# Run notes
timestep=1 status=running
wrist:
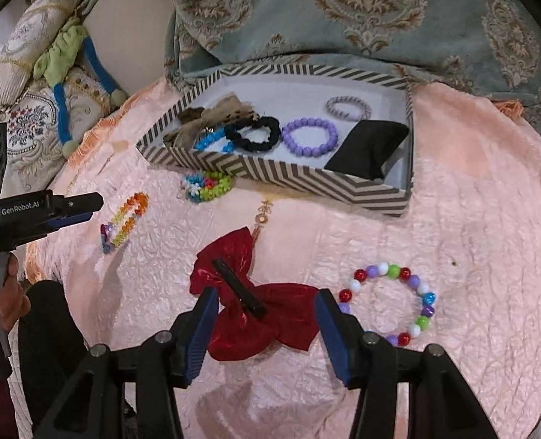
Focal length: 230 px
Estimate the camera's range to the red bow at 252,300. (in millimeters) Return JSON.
{"value_mm": 135}
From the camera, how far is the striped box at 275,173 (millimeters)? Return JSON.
{"value_mm": 198}
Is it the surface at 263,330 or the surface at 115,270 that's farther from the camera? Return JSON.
{"value": "surface at 115,270"}
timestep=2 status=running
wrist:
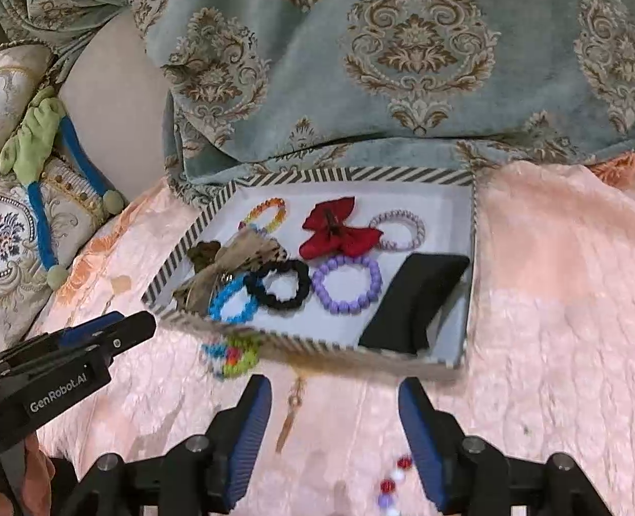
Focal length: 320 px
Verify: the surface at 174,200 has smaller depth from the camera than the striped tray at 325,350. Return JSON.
{"value": false}
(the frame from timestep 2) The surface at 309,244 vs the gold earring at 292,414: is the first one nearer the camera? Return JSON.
{"value": false}
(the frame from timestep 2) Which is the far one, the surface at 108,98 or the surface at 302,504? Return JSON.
{"value": "surface at 108,98"}
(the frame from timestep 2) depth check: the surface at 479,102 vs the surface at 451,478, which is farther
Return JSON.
{"value": "surface at 479,102"}
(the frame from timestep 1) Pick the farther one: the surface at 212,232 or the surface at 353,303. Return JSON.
{"value": "surface at 212,232"}
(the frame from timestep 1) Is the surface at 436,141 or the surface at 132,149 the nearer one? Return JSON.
{"value": "surface at 436,141"}
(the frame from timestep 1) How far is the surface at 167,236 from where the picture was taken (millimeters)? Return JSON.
{"value_mm": 209}
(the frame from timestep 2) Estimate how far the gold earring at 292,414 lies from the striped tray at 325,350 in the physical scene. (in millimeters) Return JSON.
{"value_mm": 56}
